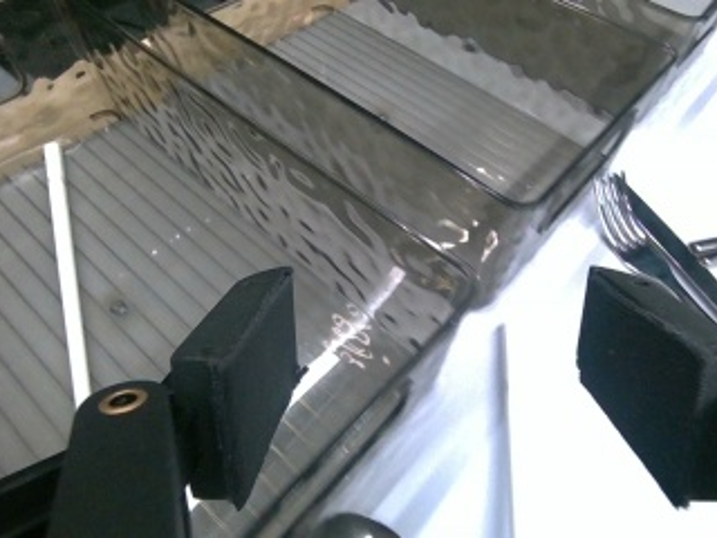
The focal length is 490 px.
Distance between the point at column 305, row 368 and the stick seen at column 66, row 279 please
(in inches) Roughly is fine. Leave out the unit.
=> 5
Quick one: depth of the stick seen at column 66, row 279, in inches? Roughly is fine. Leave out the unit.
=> 9
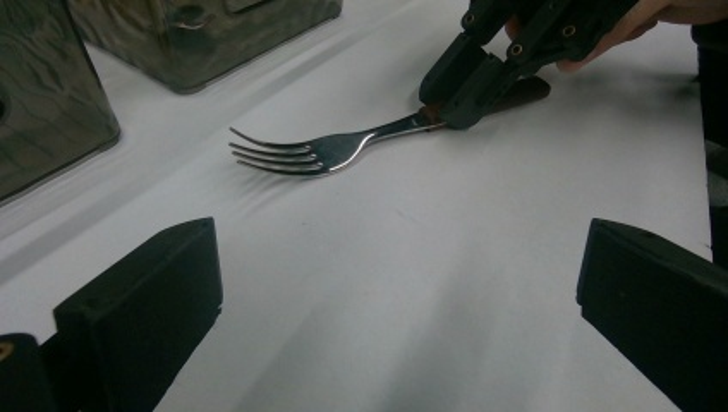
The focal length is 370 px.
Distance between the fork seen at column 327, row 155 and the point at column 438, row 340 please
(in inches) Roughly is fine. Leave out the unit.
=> 4
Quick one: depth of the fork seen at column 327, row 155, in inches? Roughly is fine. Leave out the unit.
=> 7
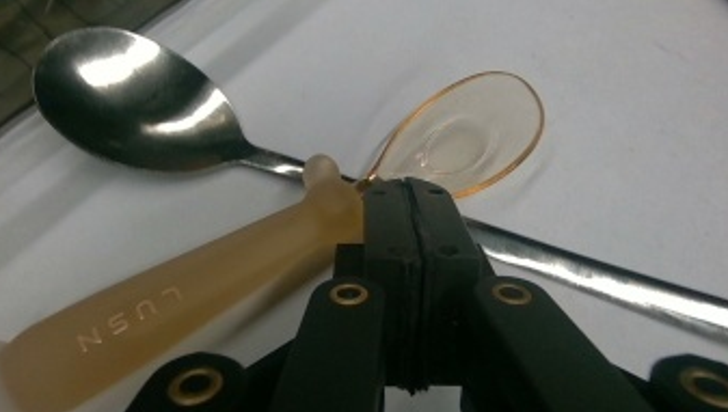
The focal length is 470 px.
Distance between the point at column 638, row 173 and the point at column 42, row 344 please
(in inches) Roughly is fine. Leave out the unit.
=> 6
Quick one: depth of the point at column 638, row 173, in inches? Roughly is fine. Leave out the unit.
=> 5
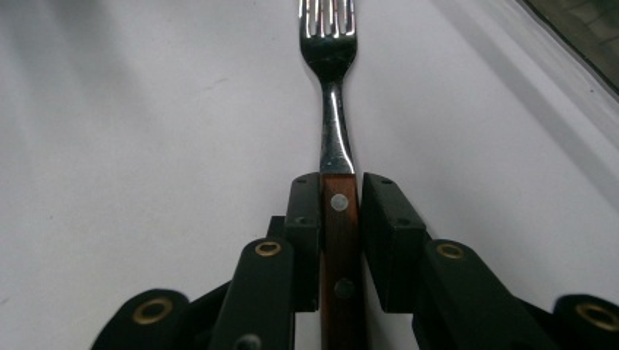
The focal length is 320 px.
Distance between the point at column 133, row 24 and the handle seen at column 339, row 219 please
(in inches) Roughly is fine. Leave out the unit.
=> 5
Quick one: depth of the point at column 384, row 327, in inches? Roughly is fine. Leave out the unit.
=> 3
